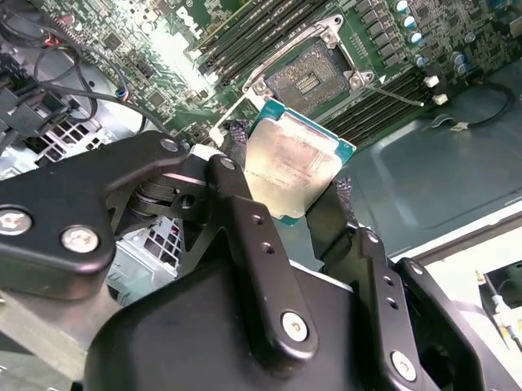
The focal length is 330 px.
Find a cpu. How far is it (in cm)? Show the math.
Location: (294, 164)
Opposite edges: (246, 141), (325, 188)
Span in pixels = √((325 − 246)² + (188 − 141)²) = 92 px
True span ≈ 4.2 cm
Depth = focal length × true span / span in pixels = 330 × 4.2 / 92 = 15.1 cm
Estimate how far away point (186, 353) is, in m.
0.06
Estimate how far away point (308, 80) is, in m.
0.29
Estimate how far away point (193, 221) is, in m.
0.11
